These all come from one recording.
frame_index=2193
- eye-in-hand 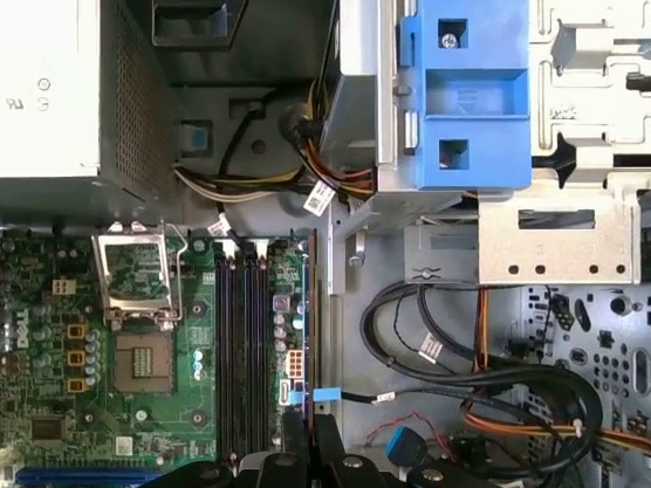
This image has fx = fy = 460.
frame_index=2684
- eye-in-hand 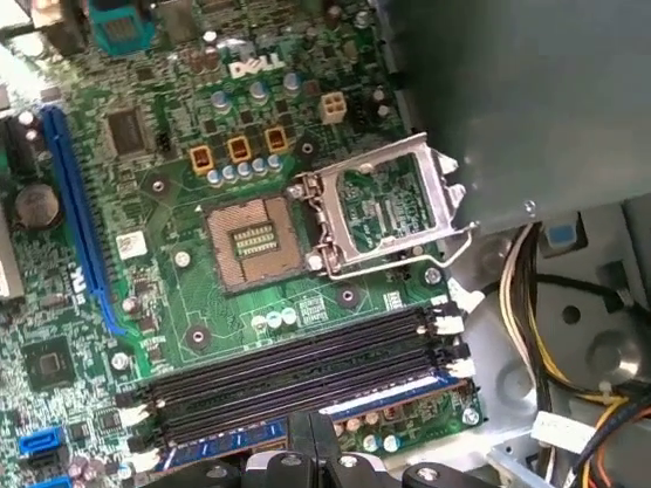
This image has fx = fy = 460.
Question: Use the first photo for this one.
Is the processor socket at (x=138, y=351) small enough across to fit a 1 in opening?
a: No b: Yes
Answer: a

